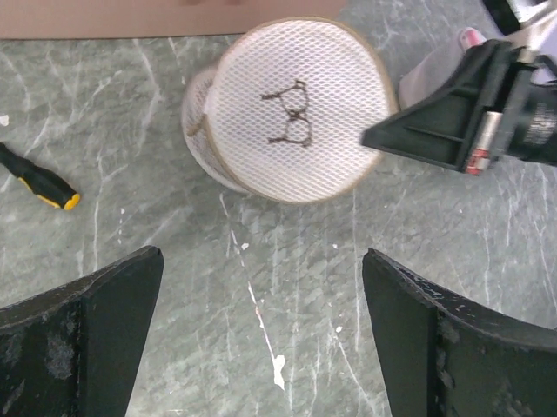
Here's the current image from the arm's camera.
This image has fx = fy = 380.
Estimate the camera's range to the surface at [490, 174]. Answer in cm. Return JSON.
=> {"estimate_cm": 59.1}
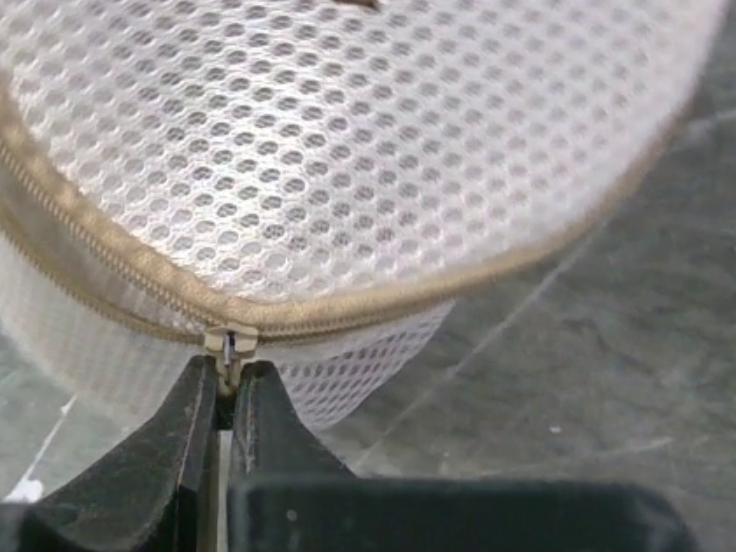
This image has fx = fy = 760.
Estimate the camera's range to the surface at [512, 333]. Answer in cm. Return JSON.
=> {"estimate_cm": 36.4}
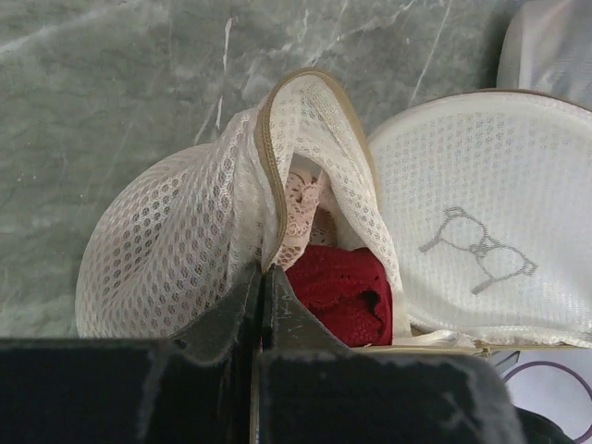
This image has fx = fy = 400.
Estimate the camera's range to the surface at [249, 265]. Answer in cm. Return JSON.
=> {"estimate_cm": 13.5}
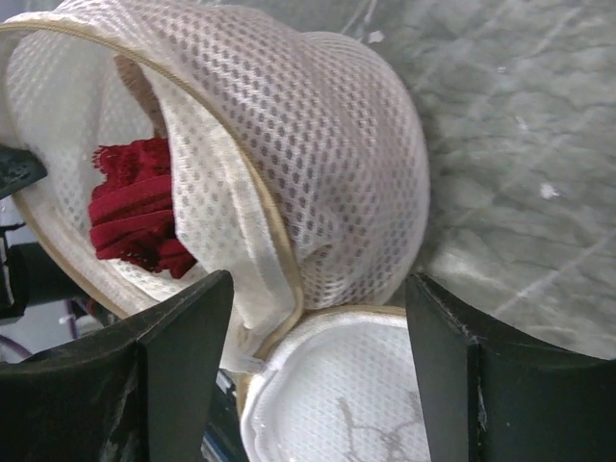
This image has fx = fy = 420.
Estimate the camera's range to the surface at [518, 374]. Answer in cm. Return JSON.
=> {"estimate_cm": 5.7}
